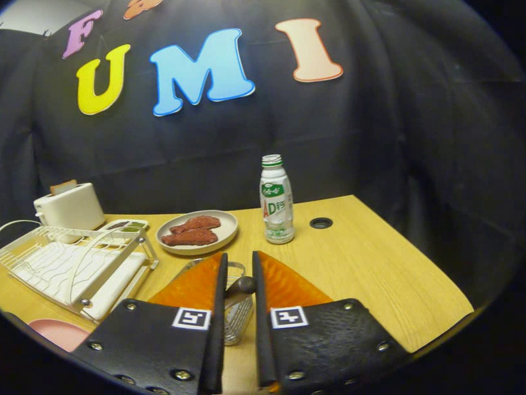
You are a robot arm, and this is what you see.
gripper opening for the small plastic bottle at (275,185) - 6.0 cm
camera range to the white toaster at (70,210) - 45.9 cm
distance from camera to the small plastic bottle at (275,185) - 37.1 cm
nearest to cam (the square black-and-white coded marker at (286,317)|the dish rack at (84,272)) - the square black-and-white coded marker
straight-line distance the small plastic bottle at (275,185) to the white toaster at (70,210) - 58.8 cm
